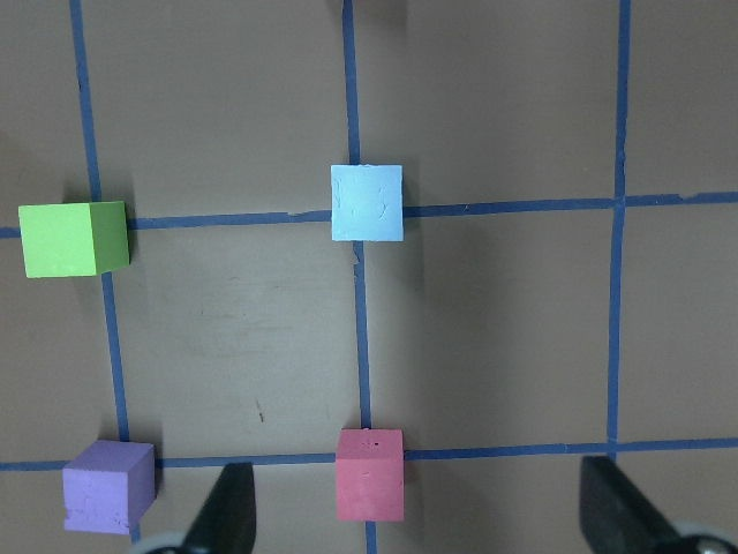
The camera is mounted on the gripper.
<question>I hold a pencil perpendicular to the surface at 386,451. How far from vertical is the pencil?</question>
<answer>82°</answer>
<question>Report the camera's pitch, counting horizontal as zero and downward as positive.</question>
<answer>81°</answer>
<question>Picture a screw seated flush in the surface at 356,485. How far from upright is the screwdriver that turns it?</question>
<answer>1°</answer>
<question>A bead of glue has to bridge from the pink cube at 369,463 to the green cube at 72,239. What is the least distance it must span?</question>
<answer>25.5 cm</answer>
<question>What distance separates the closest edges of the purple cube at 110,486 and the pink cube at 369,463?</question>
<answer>18.4 cm</answer>
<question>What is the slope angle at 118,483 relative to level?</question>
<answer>7°</answer>
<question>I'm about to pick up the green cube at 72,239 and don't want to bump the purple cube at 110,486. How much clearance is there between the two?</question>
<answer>17.2 cm</answer>
